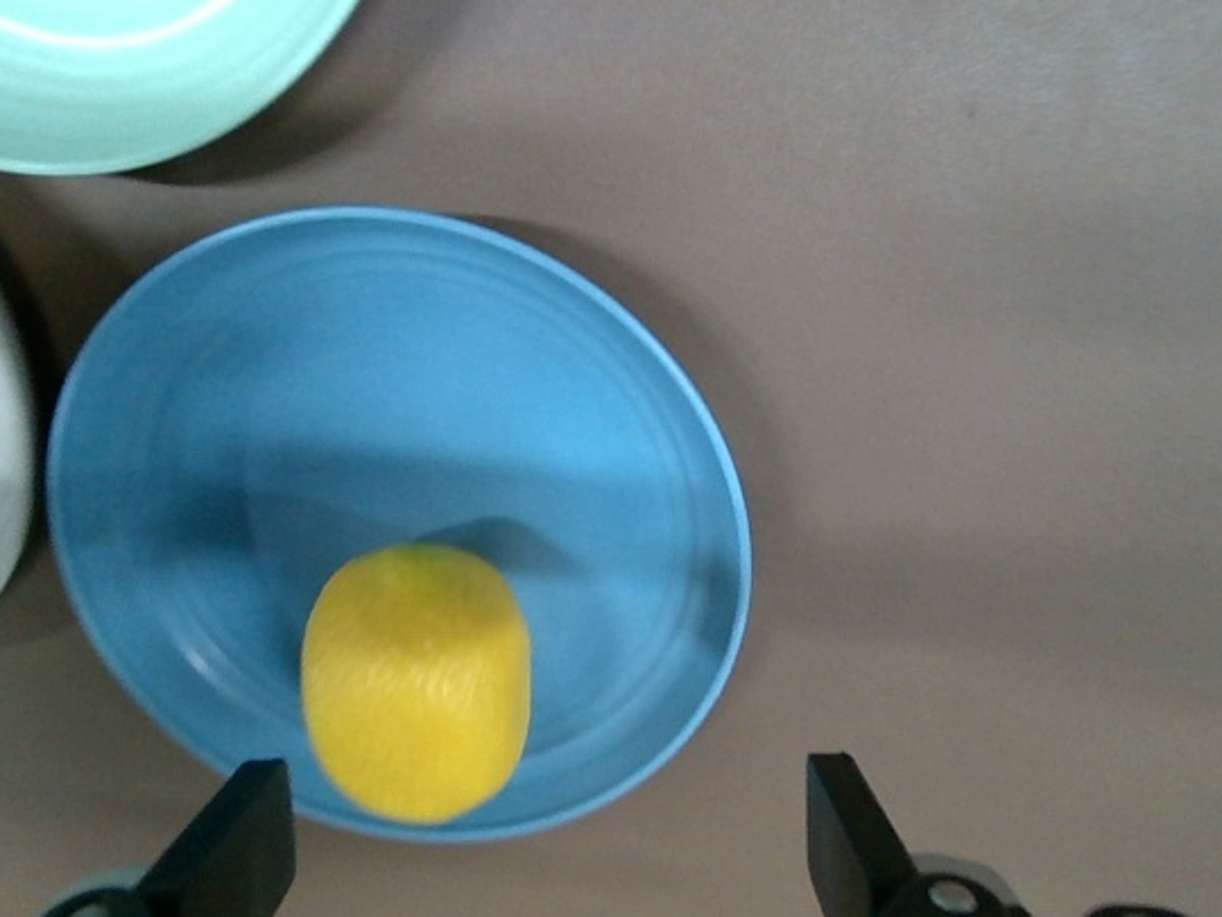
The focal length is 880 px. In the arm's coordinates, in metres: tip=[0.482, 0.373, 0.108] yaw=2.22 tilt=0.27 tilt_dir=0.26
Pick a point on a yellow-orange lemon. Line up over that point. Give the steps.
Yellow-orange lemon: pixel (417, 680)
Going straight down, the gripper lands at: (603, 538)
Offset right in the image ≈ -0.041 m
Offset up in the image ≈ -0.014 m
Image right, in the arm's axes = (cos(yaw), sin(yaw)) = (cos(2.22), sin(2.22)) = (-0.605, 0.797)
Image up, in the arm's axes = (-sin(yaw), cos(yaw)) = (-0.797, -0.605)
Move = offset right × image right + offset up × image up = -0.041 × (-0.605, 0.797) + (-0.014) × (-0.797, -0.605) = (0.036, -0.024) m
New position = tip + move = (0.482, 0.373) + (0.036, -0.024) = (0.518, 0.349) m
Length of the move = √(0.036² + (-0.024)²) = 0.043 m
Lined up already (within 0.02 m)? 0.043 ≥ 0.02, so no
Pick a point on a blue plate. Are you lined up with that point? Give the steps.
Blue plate: pixel (399, 413)
Going straight down, the gripper lands at: (603, 538)
Offset right in the image ≈ -0.057 m
Offset up in the image ≈ 0.037 m
Image right, in the arm's axes = (cos(yaw), sin(yaw)) = (cos(2.22), sin(2.22)) = (-0.605, 0.797)
Image up, in the arm's axes = (-sin(yaw), cos(yaw)) = (-0.797, -0.605)
Move = offset right × image right + offset up × image up = -0.057 × (-0.605, 0.797) + 0.037 × (-0.797, -0.605) = (0.005, -0.068) m
New position = tip + move = (0.482, 0.373) + (0.005, -0.068) = (0.487, 0.305) m
Length of the move = √(0.005² + (-0.068)²) = 0.068 m
Lined up (within 0.02 m)? 0.068 ≥ 0.02, so no
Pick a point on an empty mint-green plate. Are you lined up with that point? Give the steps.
Empty mint-green plate: pixel (107, 19)
Going straight down, the gripper lands at: (603, 538)
Offset right in the image ≈ -0.114 m
Offset up in the image ≈ 0.137 m
Image right, in the arm's axes = (cos(yaw), sin(yaw)) = (cos(2.22), sin(2.22)) = (-0.605, 0.797)
Image up, in the arm's axes = (-sin(yaw), cos(yaw)) = (-0.797, -0.605)
Move = offset right × image right + offset up × image up = -0.114 × (-0.605, 0.797) + 0.137 × (-0.797, -0.605) = (-0.040, -0.174) m
New position = tip + move = (0.482, 0.373) + (-0.040, -0.174) = (0.442, 0.199) m
Length of the move = √((-0.040)² + (-0.174)²) = 0.179 m
Lined up (within 0.02 m)? 0.179 ≥ 0.02, so no
